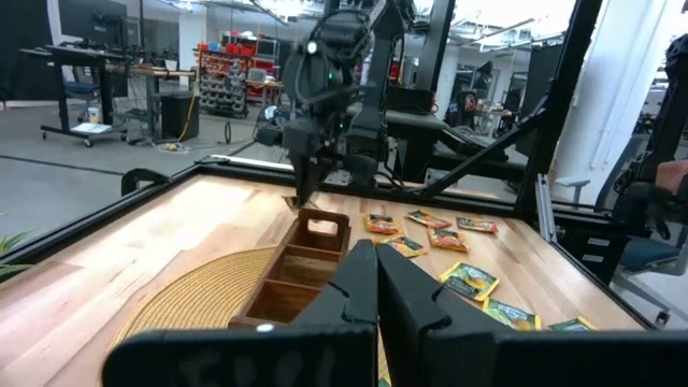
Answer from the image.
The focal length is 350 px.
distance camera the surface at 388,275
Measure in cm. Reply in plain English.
The camera sees the surface at 388,275 at a depth of 8.3 cm.
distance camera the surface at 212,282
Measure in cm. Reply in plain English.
The camera sees the surface at 212,282 at a depth of 47.0 cm.
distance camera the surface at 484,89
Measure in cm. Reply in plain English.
The camera sees the surface at 484,89 at a depth of 454.7 cm.
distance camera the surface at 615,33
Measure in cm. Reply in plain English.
The camera sees the surface at 615,33 at a depth of 319.7 cm.
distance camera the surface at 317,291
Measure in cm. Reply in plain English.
The camera sees the surface at 317,291 at a depth of 34.4 cm.
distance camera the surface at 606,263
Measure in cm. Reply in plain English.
The camera sees the surface at 606,263 at a depth of 99.8 cm.
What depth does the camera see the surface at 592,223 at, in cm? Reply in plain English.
The depth of the surface at 592,223 is 96.3 cm.
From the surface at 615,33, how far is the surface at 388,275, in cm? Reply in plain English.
The direct distance between the surface at 615,33 and the surface at 388,275 works out to 426.7 cm.
